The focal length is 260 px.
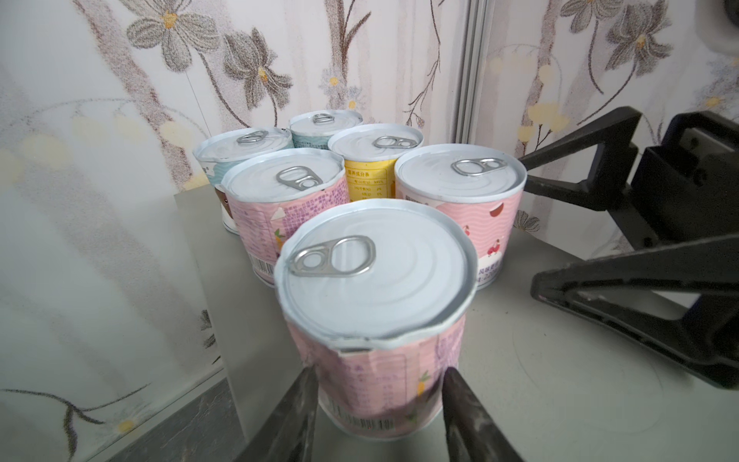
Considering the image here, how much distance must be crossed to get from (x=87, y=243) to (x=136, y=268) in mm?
61

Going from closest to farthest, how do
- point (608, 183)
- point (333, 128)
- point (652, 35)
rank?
point (608, 183)
point (333, 128)
point (652, 35)

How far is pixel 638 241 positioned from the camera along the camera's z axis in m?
0.16

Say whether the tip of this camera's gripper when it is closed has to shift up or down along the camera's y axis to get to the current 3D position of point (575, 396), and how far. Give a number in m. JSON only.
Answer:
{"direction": "down", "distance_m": 0.017}

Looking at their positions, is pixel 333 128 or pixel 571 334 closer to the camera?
pixel 571 334

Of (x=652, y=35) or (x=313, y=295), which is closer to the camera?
(x=313, y=295)

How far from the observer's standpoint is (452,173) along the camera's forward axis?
151 mm

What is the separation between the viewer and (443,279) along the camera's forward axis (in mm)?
88

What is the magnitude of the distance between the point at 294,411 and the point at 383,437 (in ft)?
0.16

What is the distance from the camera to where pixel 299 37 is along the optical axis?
0.40m

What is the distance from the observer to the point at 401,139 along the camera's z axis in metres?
0.20

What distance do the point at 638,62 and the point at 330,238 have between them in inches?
25.46

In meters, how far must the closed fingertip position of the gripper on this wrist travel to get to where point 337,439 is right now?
0.03

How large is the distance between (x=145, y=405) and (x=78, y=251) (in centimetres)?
28.4

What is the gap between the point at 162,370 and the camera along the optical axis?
17.49 inches

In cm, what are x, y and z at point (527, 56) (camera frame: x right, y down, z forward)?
(32.7, -35.3, 56.7)

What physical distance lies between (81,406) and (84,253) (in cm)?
23.5

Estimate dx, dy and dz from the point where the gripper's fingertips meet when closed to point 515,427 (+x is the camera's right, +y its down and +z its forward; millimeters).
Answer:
(56, 24, 10)

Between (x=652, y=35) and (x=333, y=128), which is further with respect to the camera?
(x=652, y=35)

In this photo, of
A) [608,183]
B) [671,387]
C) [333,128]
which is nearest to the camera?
[671,387]

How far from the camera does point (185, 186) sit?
0.38 m

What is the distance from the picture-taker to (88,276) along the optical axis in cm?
33.9

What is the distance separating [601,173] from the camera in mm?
177

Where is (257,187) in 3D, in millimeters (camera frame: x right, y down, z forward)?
(-68, -21, 147)

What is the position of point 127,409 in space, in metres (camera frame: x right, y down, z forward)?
(-0.416, 0.281, 0.427)

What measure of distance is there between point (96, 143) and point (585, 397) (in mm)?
487

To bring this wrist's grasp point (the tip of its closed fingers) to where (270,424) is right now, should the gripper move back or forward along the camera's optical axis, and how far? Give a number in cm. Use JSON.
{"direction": "back", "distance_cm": 2.9}
